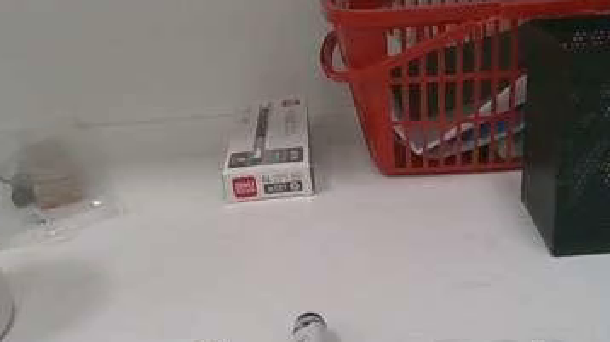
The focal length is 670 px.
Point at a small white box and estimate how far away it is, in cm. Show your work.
Location: (270, 167)
Opposite edges: (228, 153), (309, 146)
Size in pixels = √((309 − 228)² + (153 − 146)²) = 81 px
True size ≈ 5.7 cm
Depth = focal length × true size ÷ size in pixels = 670 × 5.7 ÷ 81 = 47.1 cm
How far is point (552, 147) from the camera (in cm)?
33.4
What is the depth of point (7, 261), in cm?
39.4
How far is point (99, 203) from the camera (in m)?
0.437
